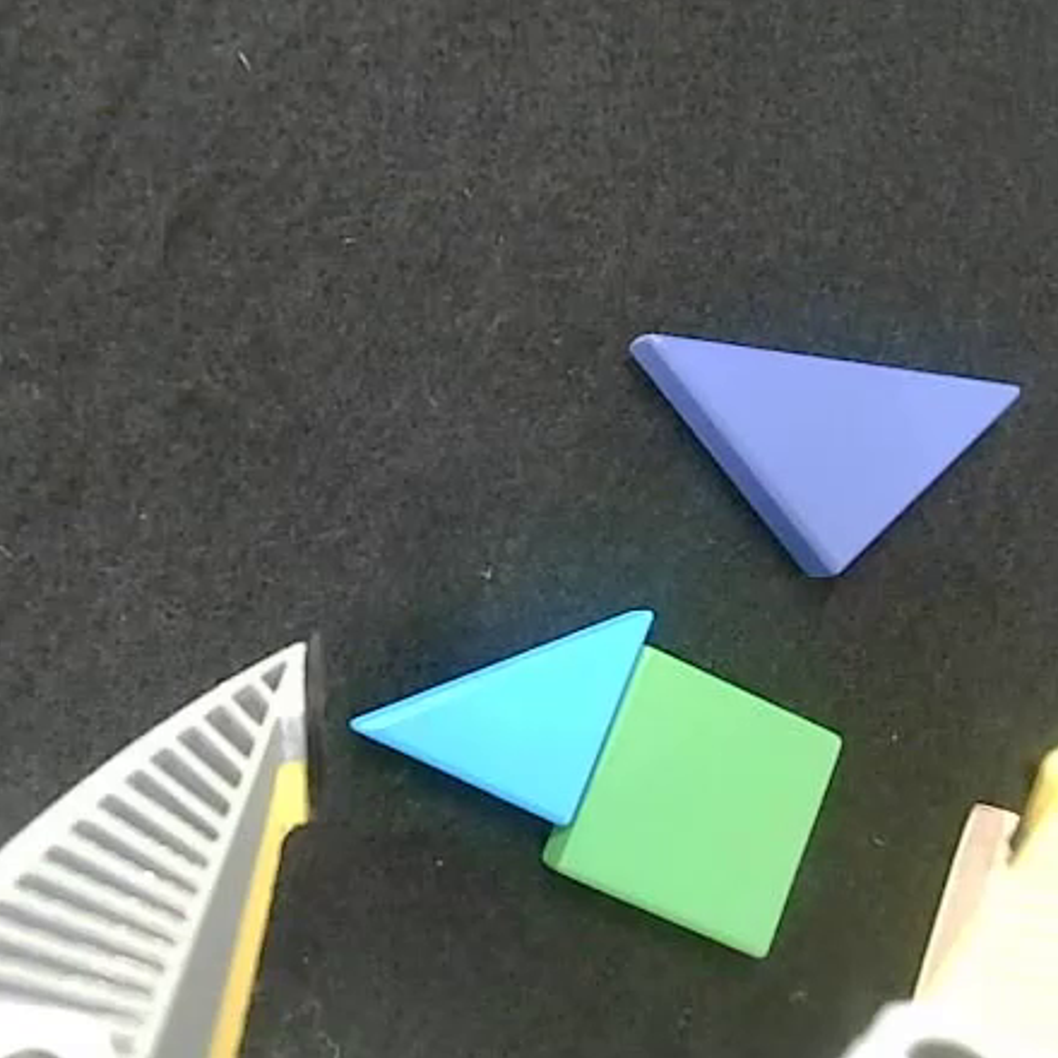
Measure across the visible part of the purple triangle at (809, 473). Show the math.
True size ~ 3.2 cm
Edge pixels: (797, 564), (826, 359)
Apparent size = sqrt((826 - 797)**2 + (564 - 359)**2) = 207 px
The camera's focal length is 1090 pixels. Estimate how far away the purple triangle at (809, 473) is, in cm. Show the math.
Depth = focal length * true size / apparent size = 1090 * 3.2 / 207 = 16.9 cm
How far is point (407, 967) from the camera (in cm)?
15.6
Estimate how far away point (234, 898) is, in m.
0.093
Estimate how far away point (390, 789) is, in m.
0.158
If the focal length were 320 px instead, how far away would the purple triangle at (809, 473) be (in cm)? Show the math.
Depth = focal length * true size / apparent size = 320 * 3.2 / 207 = 4.9 cm
